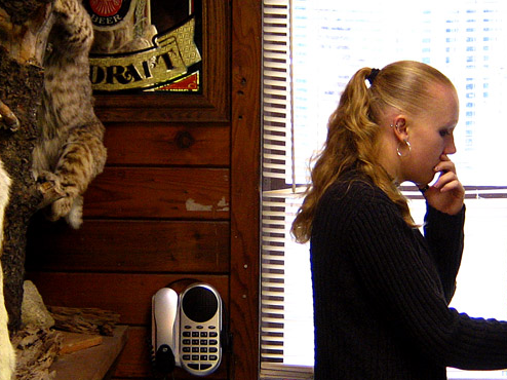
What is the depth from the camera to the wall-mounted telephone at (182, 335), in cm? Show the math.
Edge pixels: (197, 283), (197, 376)
Actual size across the line of sight ≈ 26.3 cm
Size in pixels = 376 − 283 = 93 px
Focal length ≈ 940 px
Depth = focal length × actual size / size in pixels = 940 × 26.3 / 93 = 265.8 cm
